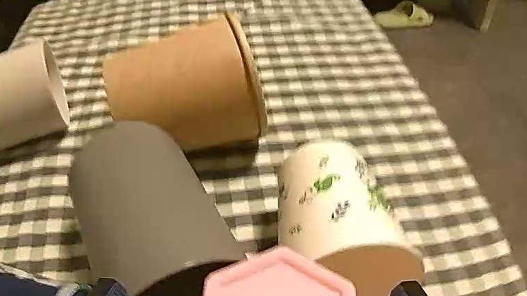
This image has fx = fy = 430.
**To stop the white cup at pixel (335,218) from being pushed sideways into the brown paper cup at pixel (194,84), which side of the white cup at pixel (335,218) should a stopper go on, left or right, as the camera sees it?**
Left.

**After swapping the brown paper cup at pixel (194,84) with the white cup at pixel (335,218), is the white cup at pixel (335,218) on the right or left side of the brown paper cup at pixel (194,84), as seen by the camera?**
Left.

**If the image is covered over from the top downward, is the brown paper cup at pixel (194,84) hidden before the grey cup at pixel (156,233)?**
Yes.

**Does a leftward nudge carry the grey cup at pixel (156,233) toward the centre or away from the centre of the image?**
Away from the centre.

